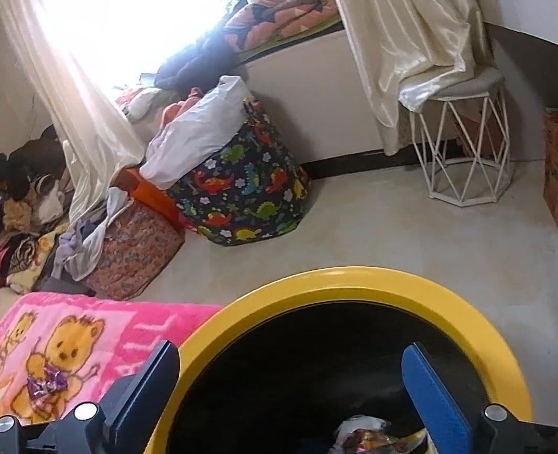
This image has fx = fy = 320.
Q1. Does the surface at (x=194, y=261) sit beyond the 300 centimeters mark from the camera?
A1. nope

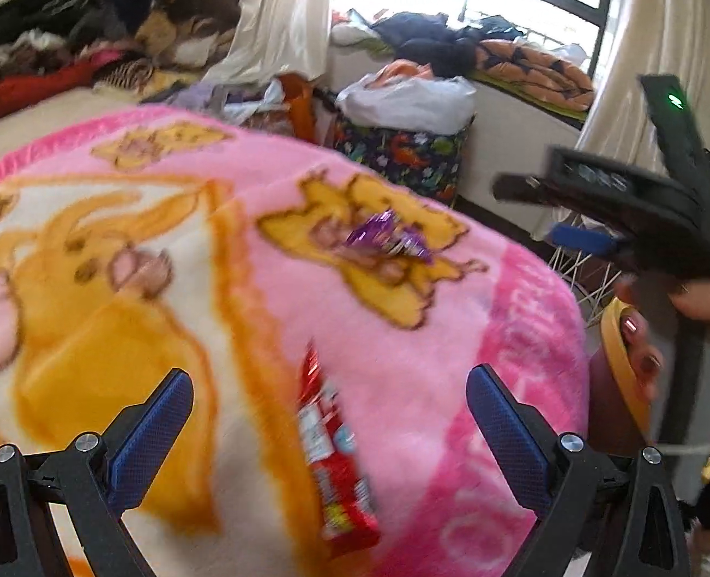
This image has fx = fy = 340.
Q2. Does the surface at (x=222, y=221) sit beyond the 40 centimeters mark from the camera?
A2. nope

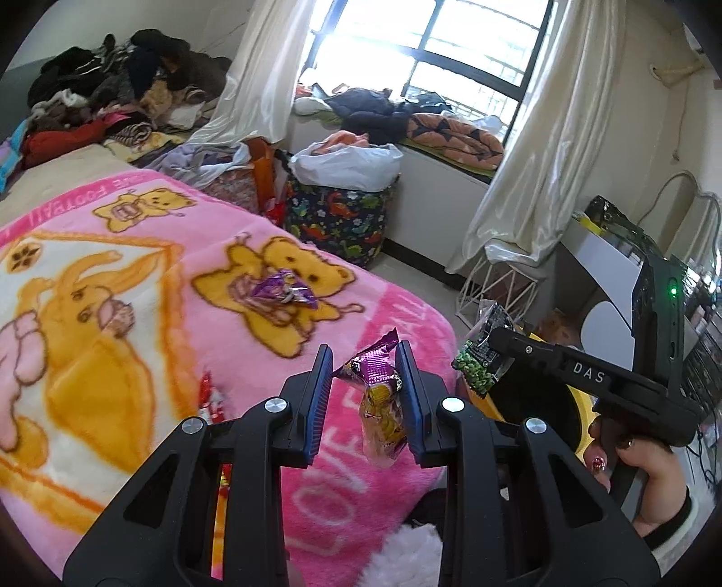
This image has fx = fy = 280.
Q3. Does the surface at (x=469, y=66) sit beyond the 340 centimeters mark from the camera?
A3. nope

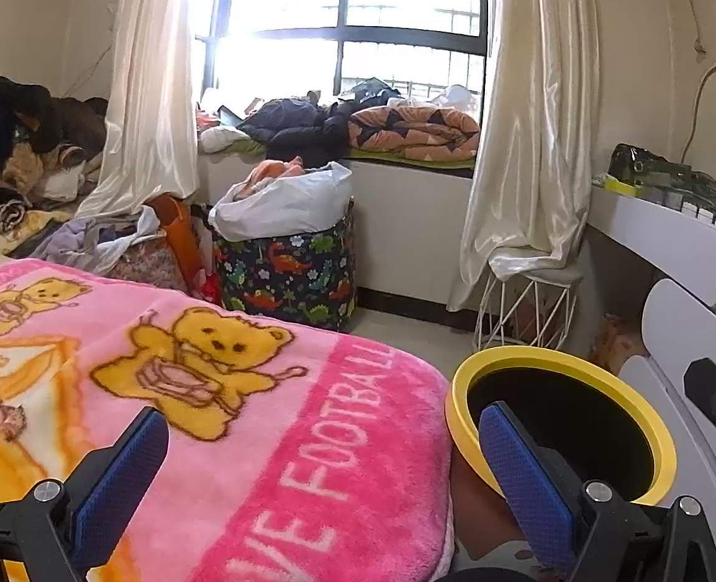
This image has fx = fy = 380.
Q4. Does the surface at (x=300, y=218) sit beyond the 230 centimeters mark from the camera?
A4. nope

